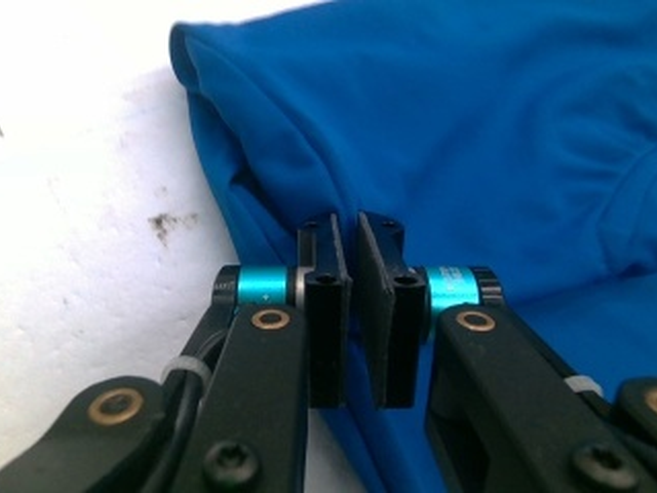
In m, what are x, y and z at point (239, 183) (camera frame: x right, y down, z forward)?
(-0.024, -0.017, 0.117)

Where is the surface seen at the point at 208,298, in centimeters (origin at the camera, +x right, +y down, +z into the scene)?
(-3.2, 1.4, 11.7)

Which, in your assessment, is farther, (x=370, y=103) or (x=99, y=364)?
(x=370, y=103)

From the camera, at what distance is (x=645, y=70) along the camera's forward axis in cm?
18.1

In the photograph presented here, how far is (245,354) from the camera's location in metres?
0.063

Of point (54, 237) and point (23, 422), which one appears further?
point (54, 237)

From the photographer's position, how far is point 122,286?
11.4 centimetres

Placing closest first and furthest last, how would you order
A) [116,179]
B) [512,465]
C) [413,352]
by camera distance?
[512,465], [413,352], [116,179]

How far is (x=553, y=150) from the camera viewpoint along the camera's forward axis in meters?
0.155

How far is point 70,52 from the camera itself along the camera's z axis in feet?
0.480

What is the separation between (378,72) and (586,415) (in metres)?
0.122

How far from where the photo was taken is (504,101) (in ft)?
0.538

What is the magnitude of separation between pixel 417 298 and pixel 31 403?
0.090 m

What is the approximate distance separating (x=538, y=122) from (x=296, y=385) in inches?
5.70

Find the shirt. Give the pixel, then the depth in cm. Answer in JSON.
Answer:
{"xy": [508, 132], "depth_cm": 15.7}

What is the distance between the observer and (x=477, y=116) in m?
0.157

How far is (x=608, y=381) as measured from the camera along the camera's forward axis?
114mm

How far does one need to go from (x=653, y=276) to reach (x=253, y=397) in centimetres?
13.7
